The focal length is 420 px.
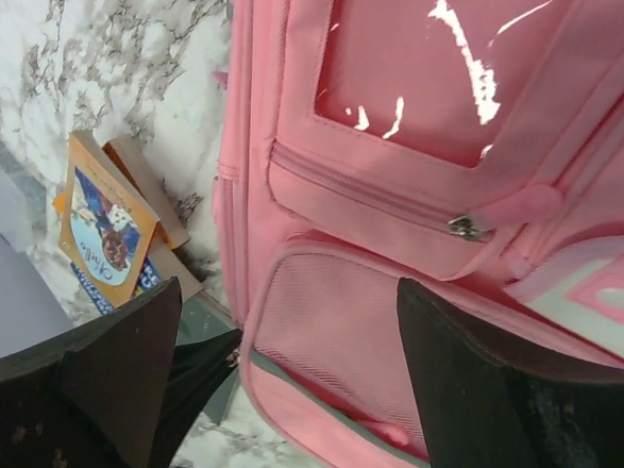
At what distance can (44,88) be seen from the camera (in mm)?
500

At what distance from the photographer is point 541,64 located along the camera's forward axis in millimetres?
137

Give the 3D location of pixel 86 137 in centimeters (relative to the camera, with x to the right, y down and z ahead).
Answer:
(-22.3, -9.5, 40.4)

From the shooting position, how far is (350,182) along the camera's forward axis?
0.182 m

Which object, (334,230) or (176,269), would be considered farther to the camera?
(176,269)

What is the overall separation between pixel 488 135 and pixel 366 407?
161 mm

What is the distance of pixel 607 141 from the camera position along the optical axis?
0.136 meters

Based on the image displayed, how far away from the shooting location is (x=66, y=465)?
76 mm

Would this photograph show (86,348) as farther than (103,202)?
No

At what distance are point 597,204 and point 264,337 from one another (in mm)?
178

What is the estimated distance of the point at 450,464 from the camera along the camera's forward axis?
0.308 feet

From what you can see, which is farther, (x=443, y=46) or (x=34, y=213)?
(x=34, y=213)

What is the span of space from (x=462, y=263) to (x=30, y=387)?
16.1cm

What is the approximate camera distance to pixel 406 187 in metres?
0.173

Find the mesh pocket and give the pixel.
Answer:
(322, 326)

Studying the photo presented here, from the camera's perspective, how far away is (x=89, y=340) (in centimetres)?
8.8

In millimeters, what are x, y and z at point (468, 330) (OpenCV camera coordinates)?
(35, 21, 93)

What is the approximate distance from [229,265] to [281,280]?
5.9 cm
